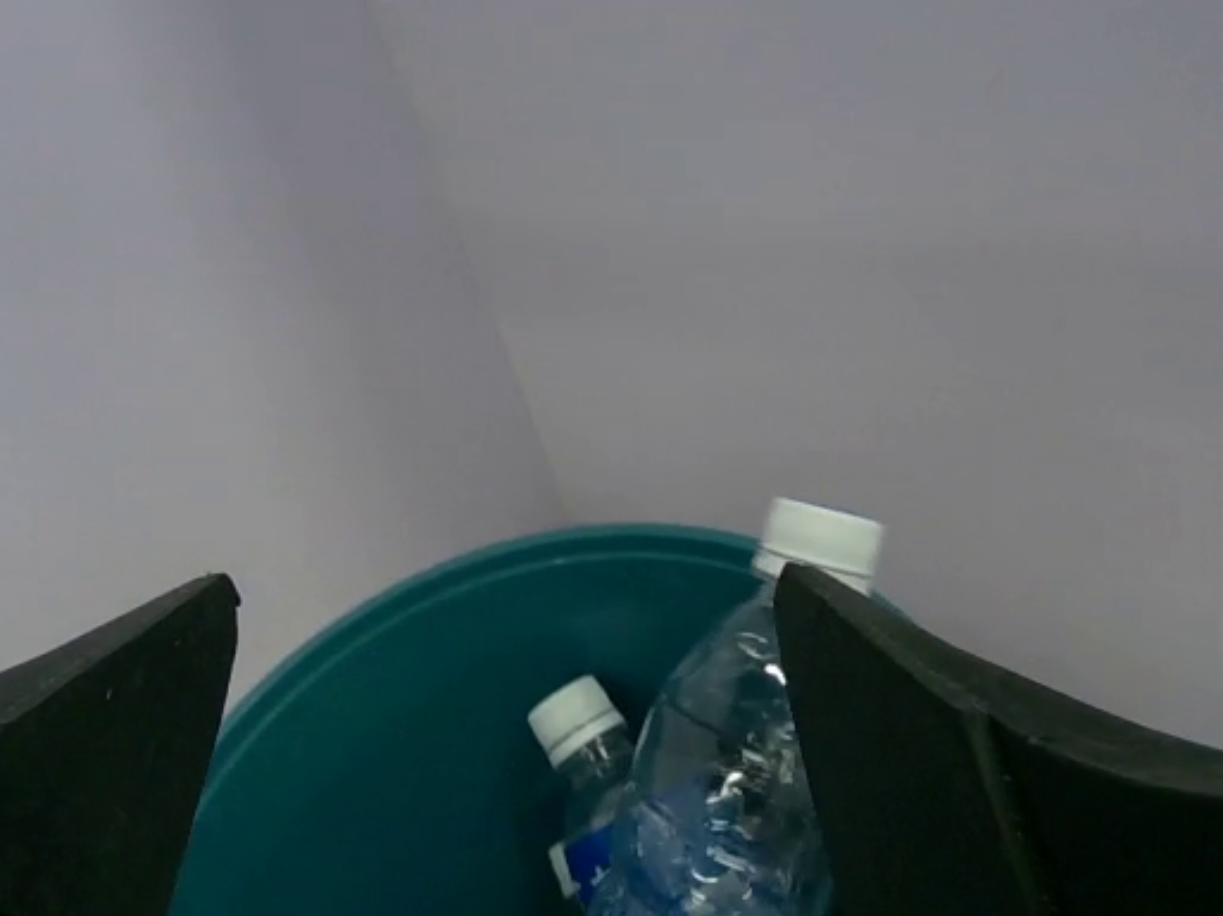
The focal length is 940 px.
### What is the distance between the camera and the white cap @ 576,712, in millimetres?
It's roughly 336 millimetres from the lens.

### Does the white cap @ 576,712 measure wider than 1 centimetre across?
Yes.

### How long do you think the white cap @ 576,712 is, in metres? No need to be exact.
0.03 metres end to end.

